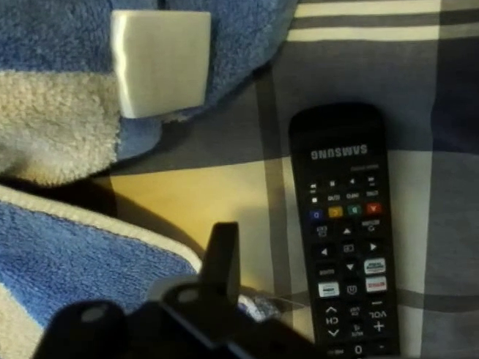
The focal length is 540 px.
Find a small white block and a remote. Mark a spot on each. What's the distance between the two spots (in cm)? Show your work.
Small white block: pixel (162, 62), depth ~ 18.6 cm
Remote: pixel (345, 221), depth ~ 24.9 cm
Difference across the image ~ 9.3 cm
Depth difference = 24.9 - 18.6 = 6.3 cm
Straight-line distance = sqrt(difference across the image**2 + depth difference**2) = sqrt(9.3**2 + 6.3**2) = 11.2 cm
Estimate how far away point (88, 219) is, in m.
0.23
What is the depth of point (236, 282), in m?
0.14
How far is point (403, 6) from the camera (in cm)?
21.1
